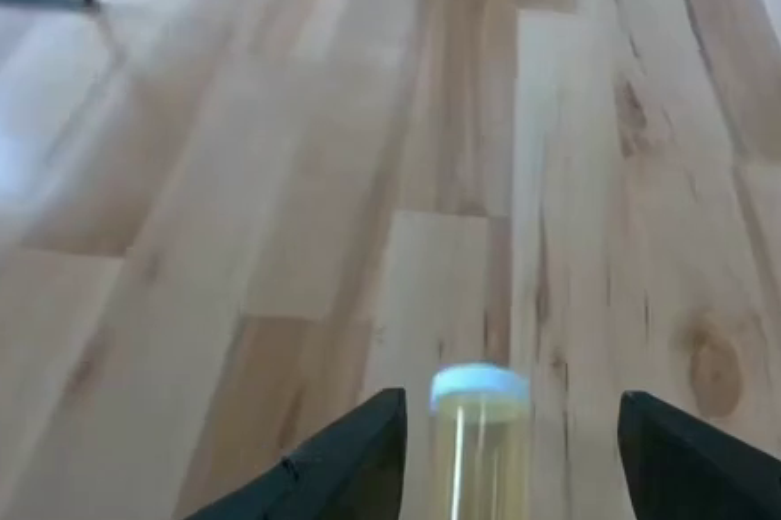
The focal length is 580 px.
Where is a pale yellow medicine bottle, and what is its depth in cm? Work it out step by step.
Position in the image: (481, 394)
Edges: (431, 496), (525, 500)
Span in the image = sqrt((525 - 431)^2 + (500 - 496)^2) = 94 px
Real span: about 2.6 cm
Depth = focal length * real span / span in the image = 580 * 2.6 / 94 = 16.0 cm
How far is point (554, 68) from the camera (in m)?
0.263
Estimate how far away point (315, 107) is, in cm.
24.1
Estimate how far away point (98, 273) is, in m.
0.190
